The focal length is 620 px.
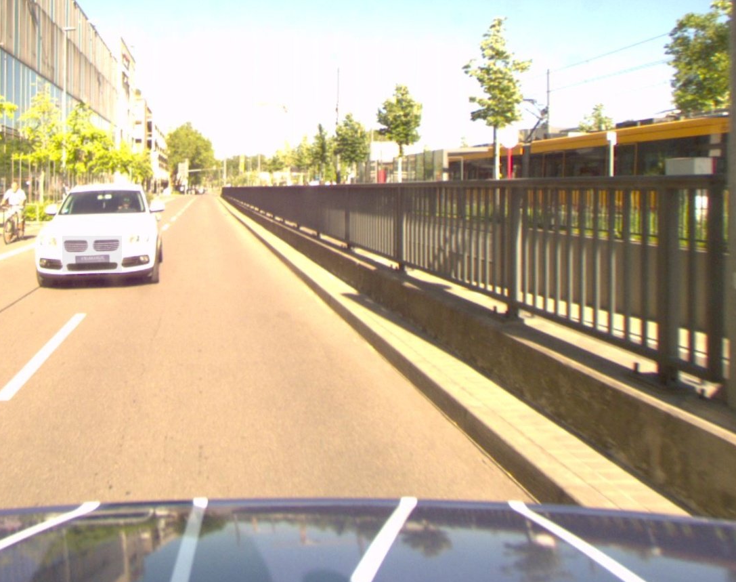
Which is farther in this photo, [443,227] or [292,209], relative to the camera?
[292,209]

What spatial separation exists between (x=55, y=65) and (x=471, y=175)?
96.6 feet

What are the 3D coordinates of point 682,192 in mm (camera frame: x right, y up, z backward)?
(6459, 2252, -15426)

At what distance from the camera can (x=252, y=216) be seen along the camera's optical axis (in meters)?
25.3

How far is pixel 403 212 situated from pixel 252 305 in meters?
2.79

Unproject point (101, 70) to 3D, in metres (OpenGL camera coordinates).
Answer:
(-27.17, 22.33, -56.83)

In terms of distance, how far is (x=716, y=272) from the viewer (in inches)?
119

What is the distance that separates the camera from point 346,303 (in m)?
8.10

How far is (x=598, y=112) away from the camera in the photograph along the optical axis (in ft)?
142

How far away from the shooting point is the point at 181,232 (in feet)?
68.1

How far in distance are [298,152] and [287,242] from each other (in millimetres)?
46188

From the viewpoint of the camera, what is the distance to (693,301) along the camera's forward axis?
3241 mm

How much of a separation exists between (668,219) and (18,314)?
738 centimetres

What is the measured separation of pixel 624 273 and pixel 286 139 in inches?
2636

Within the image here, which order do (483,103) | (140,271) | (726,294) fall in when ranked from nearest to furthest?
(726,294) → (140,271) → (483,103)

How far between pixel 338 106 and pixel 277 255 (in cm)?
3305

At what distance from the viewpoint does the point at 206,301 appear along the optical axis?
866 cm

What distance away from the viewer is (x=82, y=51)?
47.7m

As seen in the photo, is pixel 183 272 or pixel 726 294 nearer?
pixel 726 294

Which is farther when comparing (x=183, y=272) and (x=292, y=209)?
(x=292, y=209)

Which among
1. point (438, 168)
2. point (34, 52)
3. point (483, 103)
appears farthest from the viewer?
point (34, 52)

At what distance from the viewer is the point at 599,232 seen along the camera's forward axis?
3.84 metres

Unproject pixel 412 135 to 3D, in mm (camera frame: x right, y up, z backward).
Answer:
(1859, 7183, -29406)
